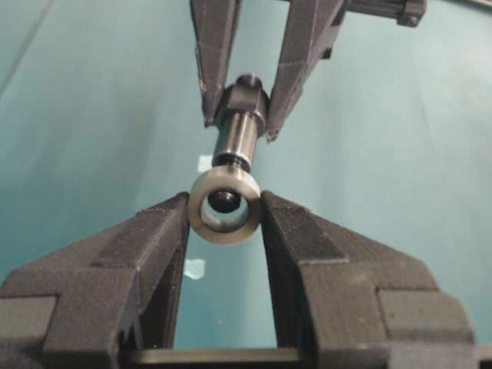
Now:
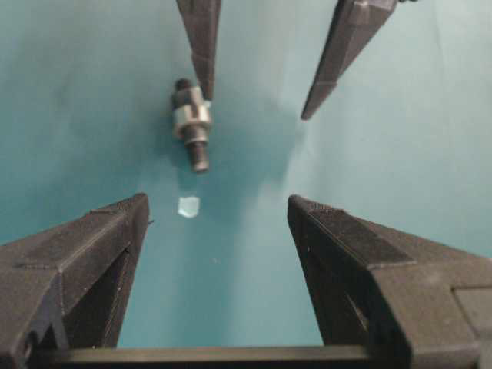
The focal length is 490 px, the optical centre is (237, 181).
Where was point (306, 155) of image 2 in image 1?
hidden
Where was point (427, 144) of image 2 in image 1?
[427, 200]
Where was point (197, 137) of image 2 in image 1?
moved
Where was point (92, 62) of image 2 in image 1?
[103, 115]
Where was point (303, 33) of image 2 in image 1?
[303, 96]
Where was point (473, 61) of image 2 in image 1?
[464, 126]
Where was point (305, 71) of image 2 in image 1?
[307, 130]
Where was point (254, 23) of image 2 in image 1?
hidden
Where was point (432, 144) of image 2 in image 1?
[432, 199]
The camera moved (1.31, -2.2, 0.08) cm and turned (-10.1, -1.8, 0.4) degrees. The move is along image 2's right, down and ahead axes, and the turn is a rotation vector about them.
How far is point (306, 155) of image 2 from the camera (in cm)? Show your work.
Match in image 1: hidden, so can't triangulate
Depth ~ 30.1 cm
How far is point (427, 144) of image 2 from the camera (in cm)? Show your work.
Match in image 1: (427, 200)
Lens distortion: small
Corrected for the turn = (427, 200) rotated by (10.1, 1.8, -0.4) degrees = (447, 111)
Disparity in y = 111 - 144 = -33 px
Pixels from centre = 111 - 181 = -70 px
Depth = (focal length * move down - pixels from centre * move ahead) / disparity = (490 * (-2.2) - (-70) * 0.08) / (-33) = (-1078 - (-5.6)) / (-33) = -1072.4 / (-33) = 32.5 cm
